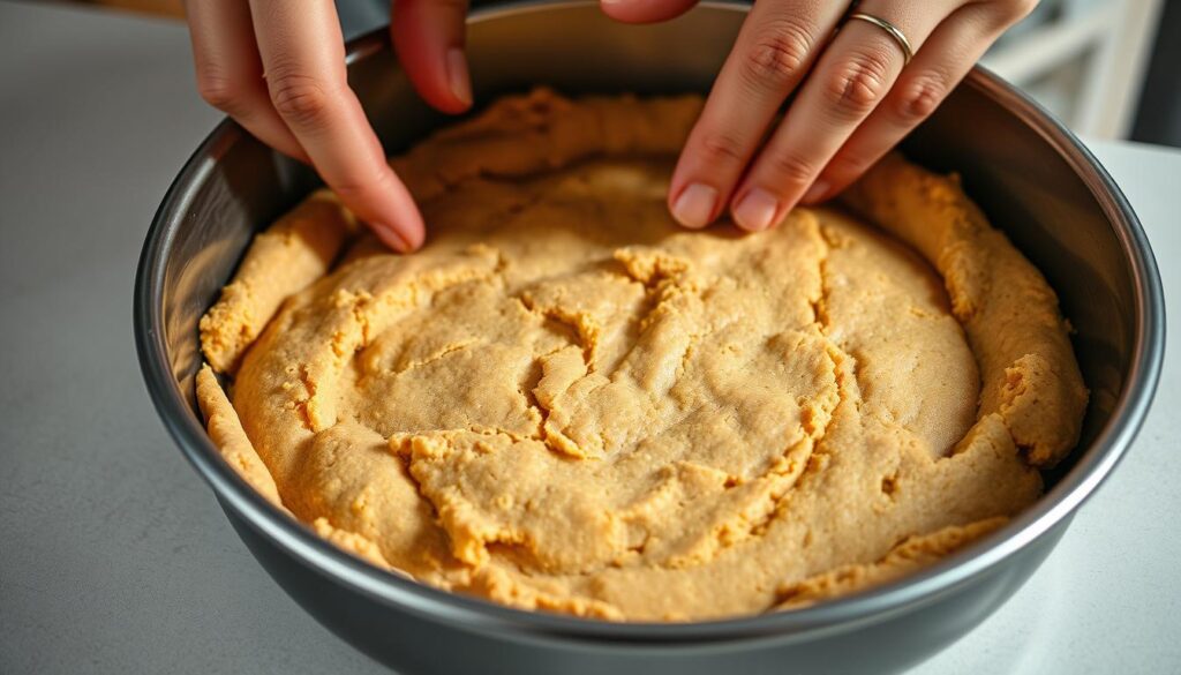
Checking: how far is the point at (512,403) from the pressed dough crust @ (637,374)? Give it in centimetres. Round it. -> About 3cm apart.
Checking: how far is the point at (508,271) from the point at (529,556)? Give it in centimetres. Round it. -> About 11cm apart.
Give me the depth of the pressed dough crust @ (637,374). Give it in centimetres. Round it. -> Close to 41cm.
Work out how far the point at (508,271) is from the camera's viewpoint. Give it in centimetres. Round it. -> Approximately 45cm.
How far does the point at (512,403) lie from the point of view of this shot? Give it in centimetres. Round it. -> About 40cm from the camera.
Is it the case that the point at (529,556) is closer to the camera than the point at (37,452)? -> yep
